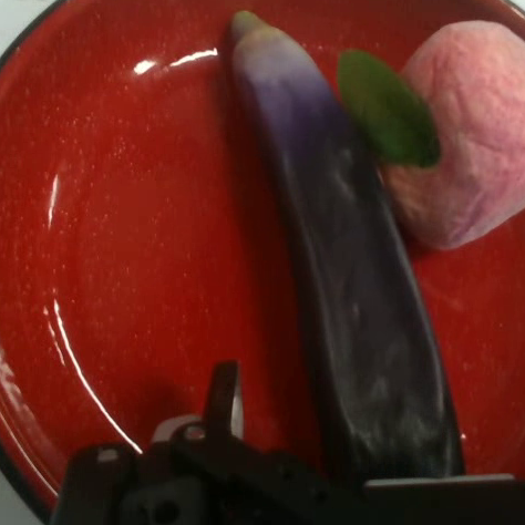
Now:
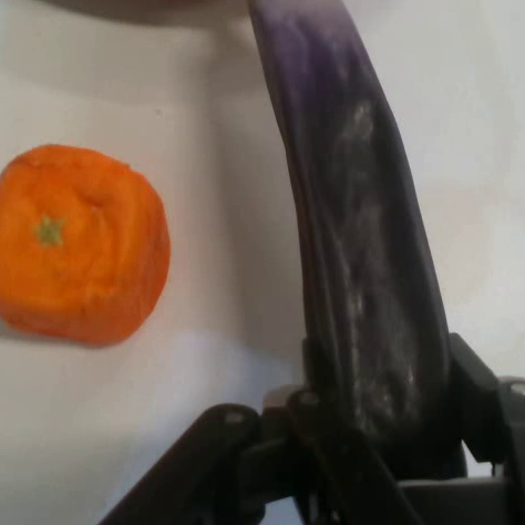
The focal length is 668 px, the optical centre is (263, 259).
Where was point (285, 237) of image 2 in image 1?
out of view
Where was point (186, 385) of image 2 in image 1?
out of view
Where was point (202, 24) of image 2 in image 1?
out of view
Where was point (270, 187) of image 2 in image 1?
out of view
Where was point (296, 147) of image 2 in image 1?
moved
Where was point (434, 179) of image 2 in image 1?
out of view
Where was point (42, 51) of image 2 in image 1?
out of view
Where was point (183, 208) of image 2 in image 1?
out of view
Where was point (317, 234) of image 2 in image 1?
moved
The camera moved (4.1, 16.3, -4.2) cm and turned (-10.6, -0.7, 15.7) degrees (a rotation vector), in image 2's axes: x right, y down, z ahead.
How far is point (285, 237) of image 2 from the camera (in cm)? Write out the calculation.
Match in image 1: out of view, so can't triangulate
Depth: about 25.0 cm
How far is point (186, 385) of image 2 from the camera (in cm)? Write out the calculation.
Match in image 1: out of view, so can't triangulate
Depth: about 23.6 cm
